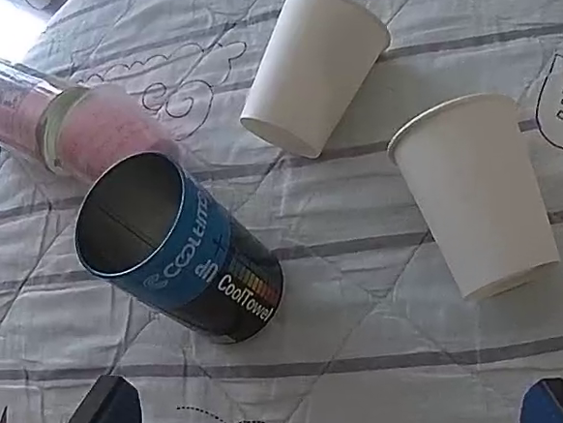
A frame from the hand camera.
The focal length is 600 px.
The true length of the white paper cup at pixel column 464, row 161, not its pixel size, is 93 mm.
To fit around the white paper cup at pixel column 464, row 161, the fingers should spread 58 mm.
The white paper cup at pixel column 464, row 161 has a depth from the camera of 281 mm.
